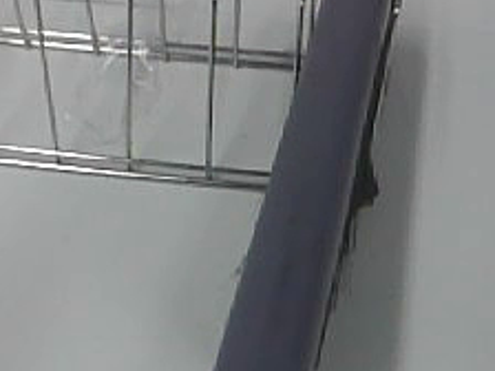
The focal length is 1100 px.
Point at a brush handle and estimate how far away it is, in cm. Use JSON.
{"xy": [295, 268], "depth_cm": 33.1}
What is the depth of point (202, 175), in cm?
51.9
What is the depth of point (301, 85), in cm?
40.9
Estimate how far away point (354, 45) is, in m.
0.419
